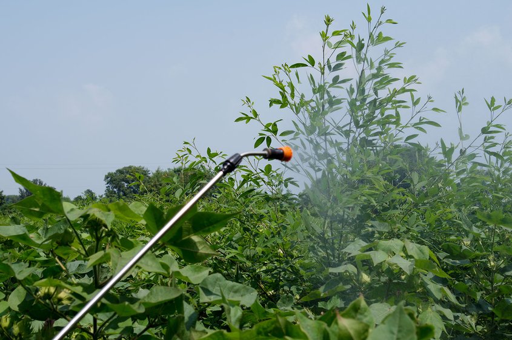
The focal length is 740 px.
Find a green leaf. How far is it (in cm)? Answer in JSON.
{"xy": [225, 291], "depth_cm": 140.0}
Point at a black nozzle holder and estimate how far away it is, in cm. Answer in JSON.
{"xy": [239, 156], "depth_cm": 160.2}
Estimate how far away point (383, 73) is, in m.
2.067
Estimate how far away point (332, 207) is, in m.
1.807
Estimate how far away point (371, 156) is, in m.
1.960
